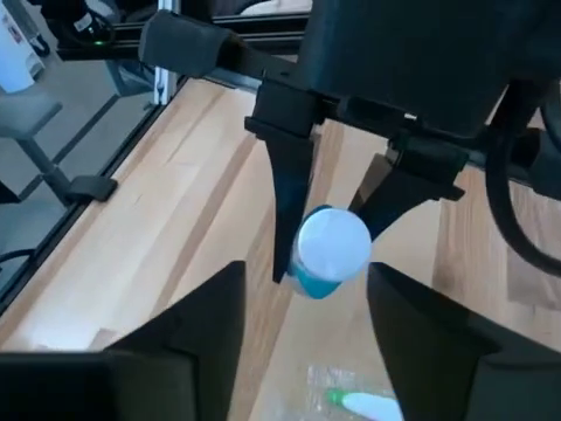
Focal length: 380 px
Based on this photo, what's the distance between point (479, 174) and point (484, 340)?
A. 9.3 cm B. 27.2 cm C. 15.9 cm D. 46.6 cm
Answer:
B
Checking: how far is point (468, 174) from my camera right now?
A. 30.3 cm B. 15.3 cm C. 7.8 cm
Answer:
A
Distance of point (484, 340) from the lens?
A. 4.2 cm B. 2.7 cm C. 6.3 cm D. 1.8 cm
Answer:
C
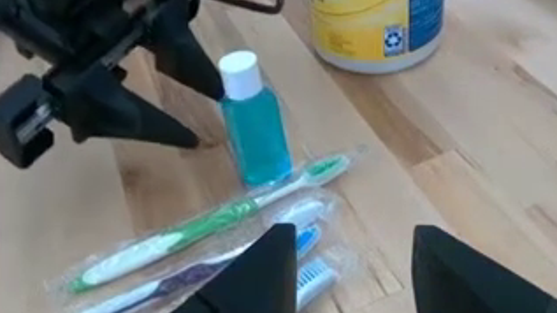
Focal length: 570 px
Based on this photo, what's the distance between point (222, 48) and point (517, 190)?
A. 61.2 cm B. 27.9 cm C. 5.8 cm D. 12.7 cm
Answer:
B
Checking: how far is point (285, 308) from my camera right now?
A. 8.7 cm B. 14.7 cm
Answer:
A
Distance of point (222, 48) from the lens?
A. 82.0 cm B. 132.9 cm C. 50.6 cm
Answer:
C
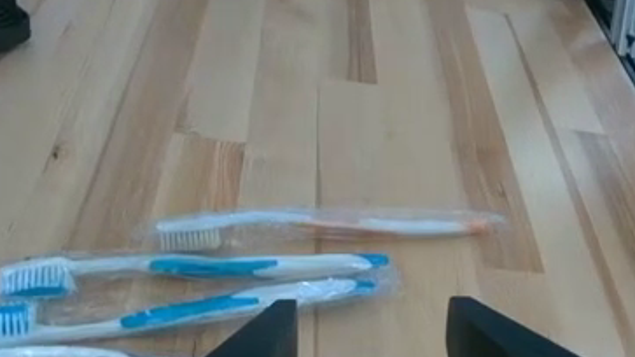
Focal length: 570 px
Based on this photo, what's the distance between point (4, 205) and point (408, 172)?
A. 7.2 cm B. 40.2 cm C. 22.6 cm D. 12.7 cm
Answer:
C
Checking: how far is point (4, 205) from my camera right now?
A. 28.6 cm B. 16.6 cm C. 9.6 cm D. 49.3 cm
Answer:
A
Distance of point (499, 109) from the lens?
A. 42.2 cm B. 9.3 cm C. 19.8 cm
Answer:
A
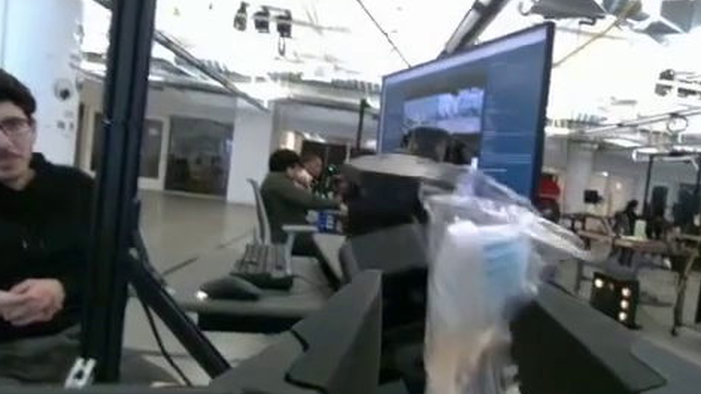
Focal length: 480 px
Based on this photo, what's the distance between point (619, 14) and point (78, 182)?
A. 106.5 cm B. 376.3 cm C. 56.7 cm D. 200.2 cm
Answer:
B
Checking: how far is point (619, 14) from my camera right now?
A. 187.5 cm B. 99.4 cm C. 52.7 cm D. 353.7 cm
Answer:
D
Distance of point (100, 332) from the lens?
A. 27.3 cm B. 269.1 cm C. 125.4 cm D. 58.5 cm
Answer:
D
